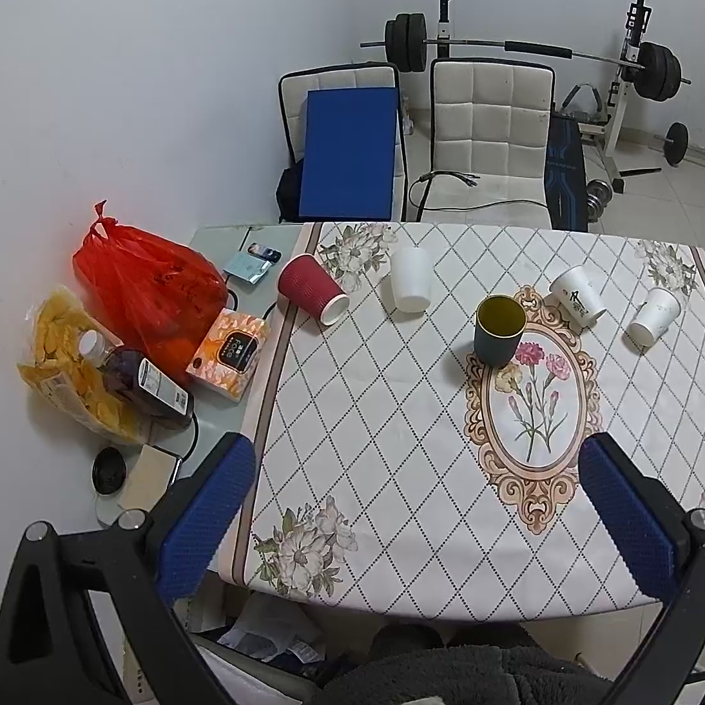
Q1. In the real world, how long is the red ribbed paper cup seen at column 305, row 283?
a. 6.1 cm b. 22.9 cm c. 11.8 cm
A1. c

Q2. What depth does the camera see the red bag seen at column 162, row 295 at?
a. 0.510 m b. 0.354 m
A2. a

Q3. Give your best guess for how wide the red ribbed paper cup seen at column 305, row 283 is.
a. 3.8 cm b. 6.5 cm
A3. b

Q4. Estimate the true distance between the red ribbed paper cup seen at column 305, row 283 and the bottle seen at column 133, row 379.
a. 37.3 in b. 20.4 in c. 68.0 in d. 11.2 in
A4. d

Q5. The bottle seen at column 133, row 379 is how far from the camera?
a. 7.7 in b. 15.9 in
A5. b

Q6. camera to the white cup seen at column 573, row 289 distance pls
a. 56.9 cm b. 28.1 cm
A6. a

